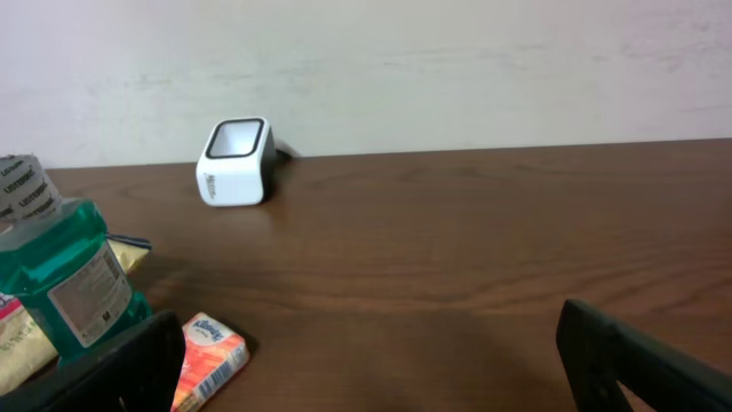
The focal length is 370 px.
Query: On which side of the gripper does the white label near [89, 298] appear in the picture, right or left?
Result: Left
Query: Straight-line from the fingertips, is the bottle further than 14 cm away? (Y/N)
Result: Y
